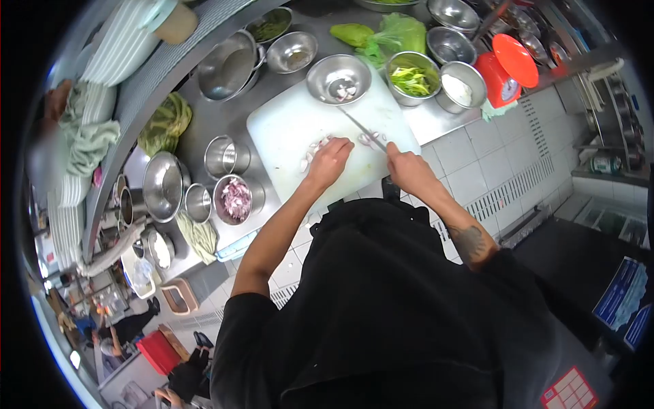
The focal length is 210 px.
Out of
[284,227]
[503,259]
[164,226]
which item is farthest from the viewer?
[164,226]

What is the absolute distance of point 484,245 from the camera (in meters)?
0.334

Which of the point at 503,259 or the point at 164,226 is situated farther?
the point at 164,226

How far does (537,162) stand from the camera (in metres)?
1.201

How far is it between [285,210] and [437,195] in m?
0.301

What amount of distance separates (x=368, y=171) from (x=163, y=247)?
2.654 feet

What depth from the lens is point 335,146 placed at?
0.438m

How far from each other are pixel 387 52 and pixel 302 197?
47.8cm

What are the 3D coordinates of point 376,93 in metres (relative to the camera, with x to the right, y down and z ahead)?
(0.088, -0.308, 0.494)

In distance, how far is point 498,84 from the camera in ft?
1.503

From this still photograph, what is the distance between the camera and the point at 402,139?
0.510m

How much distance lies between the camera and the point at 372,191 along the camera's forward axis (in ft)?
4.526

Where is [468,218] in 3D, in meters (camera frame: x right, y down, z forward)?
(0.243, 0.016, 0.360)

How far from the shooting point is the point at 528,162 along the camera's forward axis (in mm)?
1204

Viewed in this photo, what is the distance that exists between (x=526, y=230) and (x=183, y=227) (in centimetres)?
206.0

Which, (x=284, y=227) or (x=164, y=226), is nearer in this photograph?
(x=284, y=227)

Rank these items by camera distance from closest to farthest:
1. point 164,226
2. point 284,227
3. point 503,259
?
point 503,259 → point 284,227 → point 164,226

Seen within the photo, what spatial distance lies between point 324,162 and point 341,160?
0.043 meters

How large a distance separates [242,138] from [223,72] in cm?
25.3

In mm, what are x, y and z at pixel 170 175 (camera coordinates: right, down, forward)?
(-625, -125, 562)

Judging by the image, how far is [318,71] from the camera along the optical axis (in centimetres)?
43.2

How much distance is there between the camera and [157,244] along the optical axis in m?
0.609
